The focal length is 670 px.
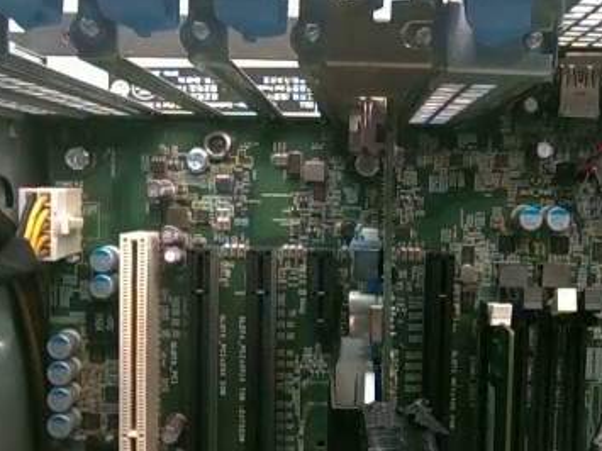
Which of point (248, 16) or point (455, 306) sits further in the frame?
point (455, 306)

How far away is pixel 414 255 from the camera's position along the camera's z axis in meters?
0.230

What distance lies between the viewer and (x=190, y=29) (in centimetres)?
12.3

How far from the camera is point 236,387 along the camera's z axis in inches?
9.34

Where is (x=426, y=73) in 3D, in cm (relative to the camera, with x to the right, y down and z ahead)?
(2.4, -2.9, 12.6)

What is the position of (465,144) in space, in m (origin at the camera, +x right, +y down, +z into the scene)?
(0.057, -0.028, 0.228)

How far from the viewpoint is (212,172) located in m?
0.235

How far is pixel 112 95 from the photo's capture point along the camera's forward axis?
7.42 inches

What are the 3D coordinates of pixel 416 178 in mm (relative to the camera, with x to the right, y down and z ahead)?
(40, -16, 230)

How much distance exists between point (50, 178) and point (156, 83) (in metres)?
0.096

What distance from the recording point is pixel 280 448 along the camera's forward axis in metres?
0.238

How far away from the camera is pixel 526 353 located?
226 millimetres

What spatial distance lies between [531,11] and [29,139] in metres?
0.183

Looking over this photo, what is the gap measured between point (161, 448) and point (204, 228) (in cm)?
7.8

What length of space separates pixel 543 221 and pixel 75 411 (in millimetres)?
175

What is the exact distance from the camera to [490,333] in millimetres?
217

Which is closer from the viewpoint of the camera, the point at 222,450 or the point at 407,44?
the point at 407,44

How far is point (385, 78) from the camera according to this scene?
13.4cm

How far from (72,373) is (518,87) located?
177mm

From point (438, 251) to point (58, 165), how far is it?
0.135 m
